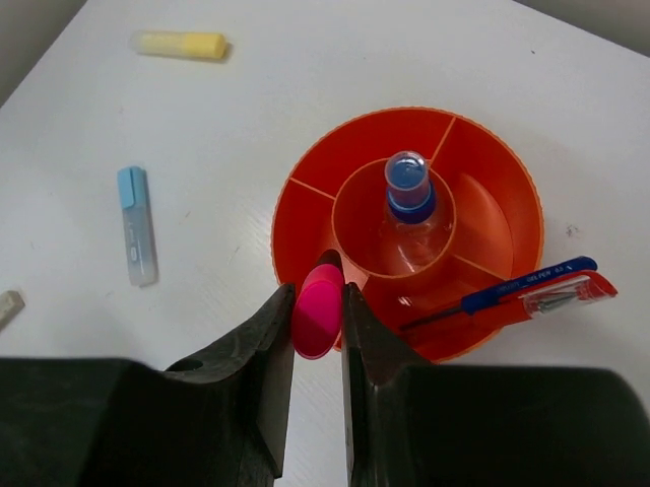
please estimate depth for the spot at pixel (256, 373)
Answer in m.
0.086m.
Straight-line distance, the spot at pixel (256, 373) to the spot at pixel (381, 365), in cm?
2.9cm.
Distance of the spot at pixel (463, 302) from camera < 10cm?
No.
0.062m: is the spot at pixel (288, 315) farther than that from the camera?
Yes.
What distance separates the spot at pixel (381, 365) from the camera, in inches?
2.9in.
